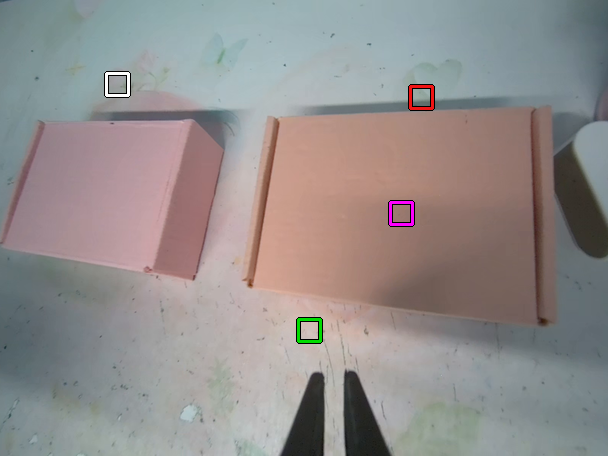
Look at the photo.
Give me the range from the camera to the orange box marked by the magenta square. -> 13.3 cm, roughly.
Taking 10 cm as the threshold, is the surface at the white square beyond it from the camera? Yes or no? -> yes
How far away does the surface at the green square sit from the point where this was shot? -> It's about 17.5 cm away.
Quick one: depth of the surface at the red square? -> The camera is 18.7 cm from the surface at the red square.
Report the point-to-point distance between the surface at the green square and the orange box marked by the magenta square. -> Close to 9.7 cm.
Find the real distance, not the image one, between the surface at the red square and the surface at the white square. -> I get 30.8 cm.
